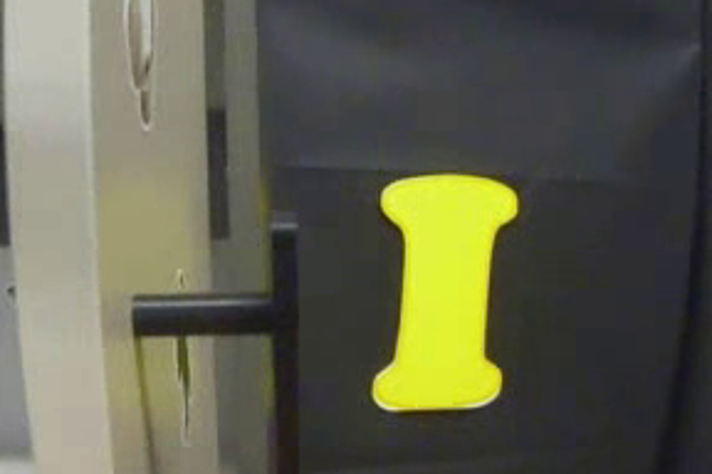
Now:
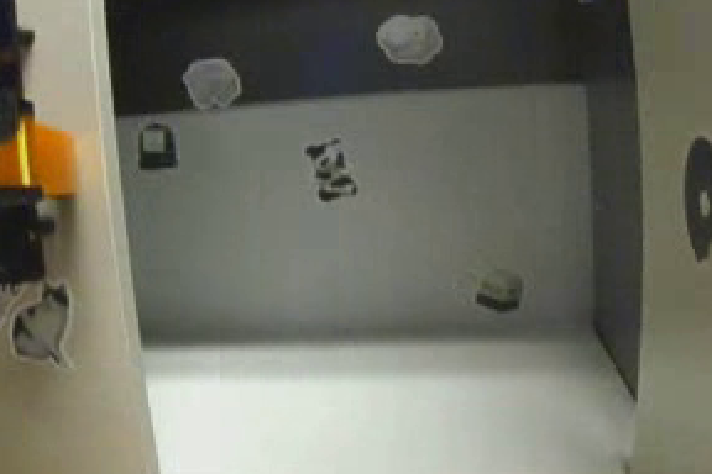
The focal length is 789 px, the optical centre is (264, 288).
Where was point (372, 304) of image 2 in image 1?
hidden
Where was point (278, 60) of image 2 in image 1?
out of view
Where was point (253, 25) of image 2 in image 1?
out of view
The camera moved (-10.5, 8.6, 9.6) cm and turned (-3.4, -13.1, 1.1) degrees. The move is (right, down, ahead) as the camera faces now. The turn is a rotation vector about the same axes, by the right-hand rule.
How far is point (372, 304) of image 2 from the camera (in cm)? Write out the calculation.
Match in image 1: hidden, so can't triangulate
Estimated depth: about 62.6 cm
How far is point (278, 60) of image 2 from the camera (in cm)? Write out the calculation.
Match in image 1: out of view, so can't triangulate
Estimated depth: about 59.7 cm
